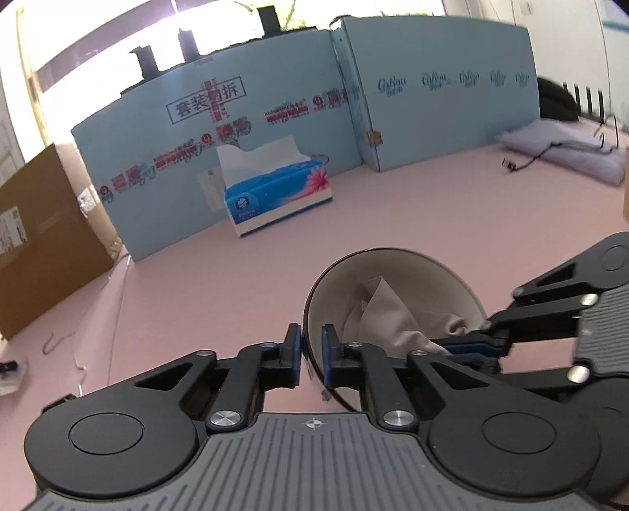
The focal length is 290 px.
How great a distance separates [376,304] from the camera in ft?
0.564

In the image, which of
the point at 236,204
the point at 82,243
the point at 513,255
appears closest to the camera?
the point at 513,255

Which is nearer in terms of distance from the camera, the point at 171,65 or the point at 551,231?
the point at 551,231

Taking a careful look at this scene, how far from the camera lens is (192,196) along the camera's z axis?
458mm

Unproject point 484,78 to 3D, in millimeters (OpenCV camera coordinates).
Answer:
(335, -364, 416)

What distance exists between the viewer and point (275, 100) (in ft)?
1.412

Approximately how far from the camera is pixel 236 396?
6.9 centimetres

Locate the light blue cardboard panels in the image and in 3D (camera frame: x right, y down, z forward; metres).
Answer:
(432, 98), at (0.209, -0.291, 0.428)

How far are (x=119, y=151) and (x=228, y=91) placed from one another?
0.662 ft

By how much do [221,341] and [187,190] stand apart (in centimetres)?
30.0

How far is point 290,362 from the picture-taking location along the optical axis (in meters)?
0.108

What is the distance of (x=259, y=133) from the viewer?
17.68 inches

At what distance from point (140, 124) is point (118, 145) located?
4.9cm

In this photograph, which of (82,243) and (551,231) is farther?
(82,243)

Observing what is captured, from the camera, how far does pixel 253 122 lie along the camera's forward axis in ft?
1.431

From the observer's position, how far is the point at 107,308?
0.367m

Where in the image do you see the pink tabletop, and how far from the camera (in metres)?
(413,204), 0.368 metres

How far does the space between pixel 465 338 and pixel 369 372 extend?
0.086 metres

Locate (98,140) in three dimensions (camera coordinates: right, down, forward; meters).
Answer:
(-0.348, -0.201, 0.349)
